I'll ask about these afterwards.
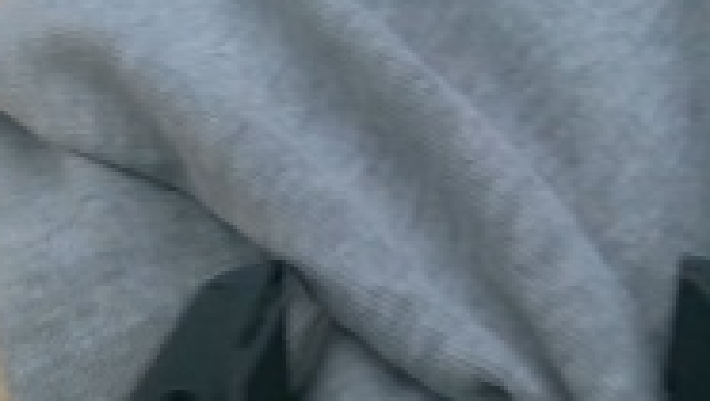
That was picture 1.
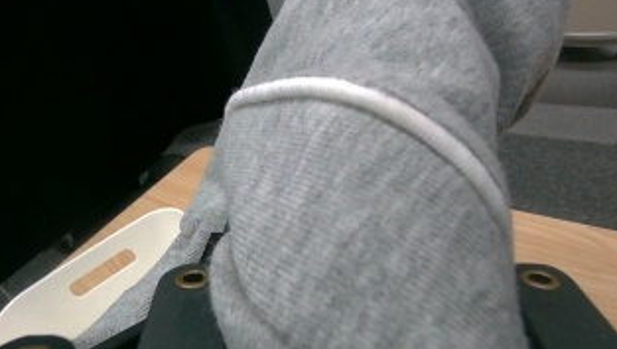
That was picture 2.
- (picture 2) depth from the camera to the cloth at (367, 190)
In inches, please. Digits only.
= 2.6
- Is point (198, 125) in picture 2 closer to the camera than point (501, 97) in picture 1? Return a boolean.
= False
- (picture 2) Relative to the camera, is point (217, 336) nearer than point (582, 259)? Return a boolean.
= True
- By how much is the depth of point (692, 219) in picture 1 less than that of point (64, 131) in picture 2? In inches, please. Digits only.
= 50.3
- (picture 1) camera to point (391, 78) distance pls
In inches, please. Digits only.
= 3.8
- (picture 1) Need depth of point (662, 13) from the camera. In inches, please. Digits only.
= 4.0
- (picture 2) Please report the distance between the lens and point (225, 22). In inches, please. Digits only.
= 60.9
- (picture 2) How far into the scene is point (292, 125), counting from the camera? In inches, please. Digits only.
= 3.0
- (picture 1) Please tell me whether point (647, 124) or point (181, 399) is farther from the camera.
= point (647, 124)
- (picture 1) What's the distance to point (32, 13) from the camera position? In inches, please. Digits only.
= 4.3
